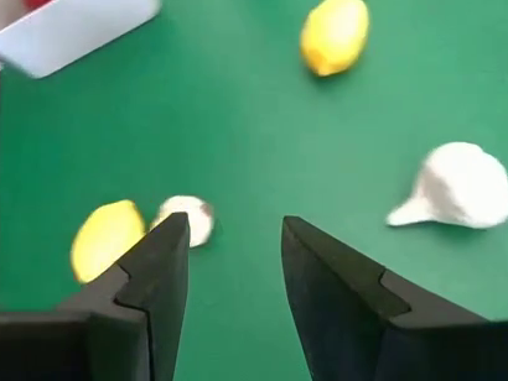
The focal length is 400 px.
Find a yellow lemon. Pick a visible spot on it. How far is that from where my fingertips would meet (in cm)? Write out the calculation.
Where the fingertips would meet: pixel (240, 230), depth ≈ 10.9 cm
Yellow lemon: pixel (338, 20), depth ≈ 32.0 cm
Ahead = object depth - fingertip depth = 32.0 - 10.9 = 21.1 cm
Right of the fingertips ≈ 9.9 cm
Down from the fingertips ≈ -13.1 cm
Distance = √(ahead² + right² + down²) = √(21.1² + 9.9² + (-13.1)²) = 26.7 cm
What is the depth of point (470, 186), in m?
0.24
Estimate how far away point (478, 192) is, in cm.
23.9
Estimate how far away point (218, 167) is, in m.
0.35
